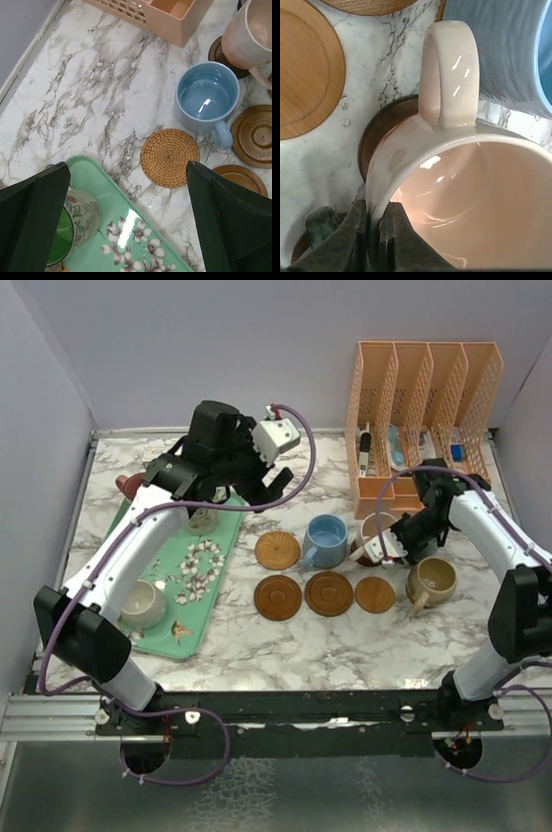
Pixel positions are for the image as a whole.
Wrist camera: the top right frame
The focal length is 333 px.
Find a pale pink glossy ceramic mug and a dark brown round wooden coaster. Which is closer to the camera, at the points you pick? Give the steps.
Pale pink glossy ceramic mug: at (484, 198), depth ≈ 19.4 cm
Dark brown round wooden coaster: at (383, 126), depth ≈ 23.4 cm
Depths: 19.4 < 23.4
Closer to the camera: pale pink glossy ceramic mug
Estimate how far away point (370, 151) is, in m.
0.238
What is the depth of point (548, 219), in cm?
15.0
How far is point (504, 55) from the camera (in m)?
0.167
